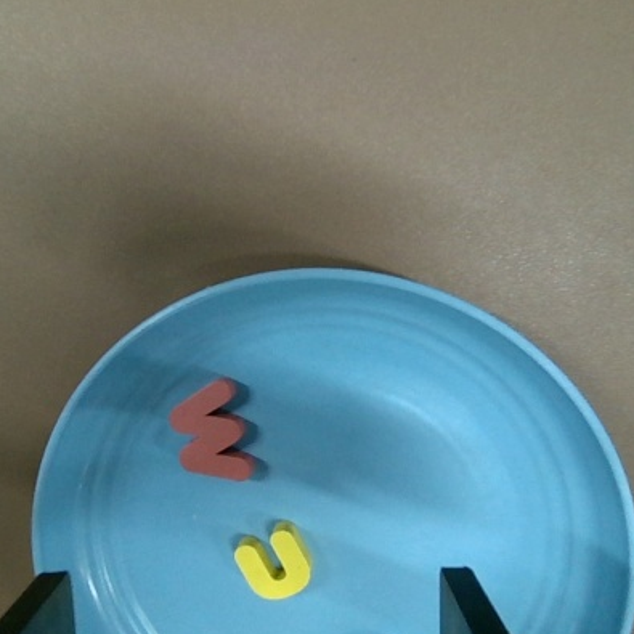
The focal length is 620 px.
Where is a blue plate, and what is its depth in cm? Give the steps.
Pixel: (426, 430)
Opposite edges: (34, 501), (633, 501)
Size in the image = 633 - 34 = 599 px
True size ≈ 18.9 cm
Depth = focal length · true size / size in the image = 620 · 18.9 / 599 = 19.6 cm
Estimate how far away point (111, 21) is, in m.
0.199
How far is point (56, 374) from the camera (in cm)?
22.4
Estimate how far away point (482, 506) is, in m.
0.211
